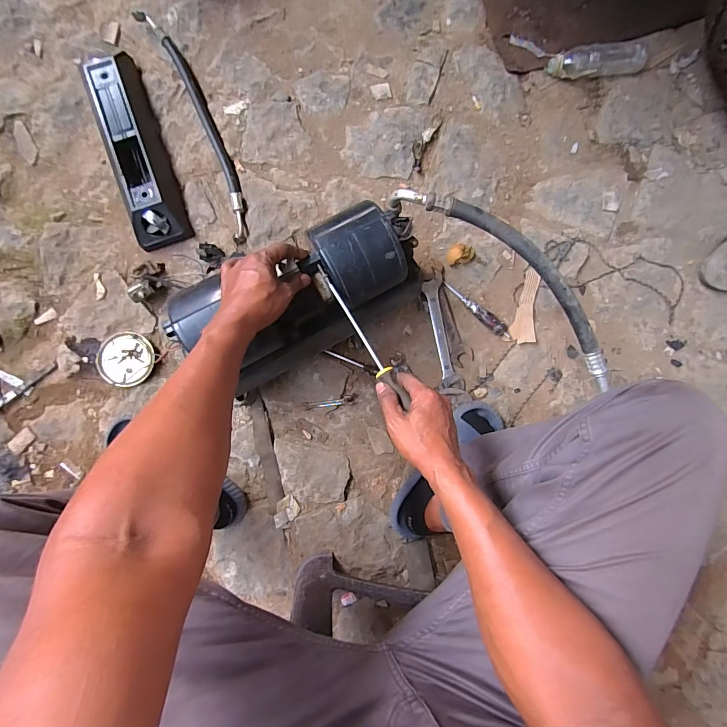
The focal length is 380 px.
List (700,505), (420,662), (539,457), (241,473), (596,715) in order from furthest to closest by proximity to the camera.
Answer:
(241,473) > (539,457) > (420,662) > (700,505) > (596,715)

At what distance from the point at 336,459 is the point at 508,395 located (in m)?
0.378

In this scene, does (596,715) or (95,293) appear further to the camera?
(95,293)

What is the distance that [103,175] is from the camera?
825mm

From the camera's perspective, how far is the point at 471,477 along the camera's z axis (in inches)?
15.63

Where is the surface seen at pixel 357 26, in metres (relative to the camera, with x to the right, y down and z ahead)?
(-0.007, -0.712, 0.821)

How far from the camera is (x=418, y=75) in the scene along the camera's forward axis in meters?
0.806

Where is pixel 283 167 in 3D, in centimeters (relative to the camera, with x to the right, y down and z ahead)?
(-16.1, -40.4, 81.2)

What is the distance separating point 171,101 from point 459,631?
3.438ft

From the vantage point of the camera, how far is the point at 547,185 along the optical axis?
2.609 ft

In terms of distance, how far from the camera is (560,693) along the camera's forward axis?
0.278 m

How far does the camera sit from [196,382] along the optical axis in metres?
0.346

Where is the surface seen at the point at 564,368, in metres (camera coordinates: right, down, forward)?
(0.429, 0.011, 0.780)

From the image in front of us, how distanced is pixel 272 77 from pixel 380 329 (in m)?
0.578

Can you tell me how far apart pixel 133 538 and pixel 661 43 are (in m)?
1.239

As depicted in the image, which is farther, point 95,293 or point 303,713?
point 95,293

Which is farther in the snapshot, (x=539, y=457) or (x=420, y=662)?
(x=539, y=457)

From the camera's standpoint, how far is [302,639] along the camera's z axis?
1.205 feet

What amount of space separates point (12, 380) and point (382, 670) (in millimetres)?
870

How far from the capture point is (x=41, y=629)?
0.669 ft

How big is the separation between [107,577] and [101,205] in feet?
2.741

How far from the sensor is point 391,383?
0.472m

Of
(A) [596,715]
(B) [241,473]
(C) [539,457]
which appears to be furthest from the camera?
(B) [241,473]
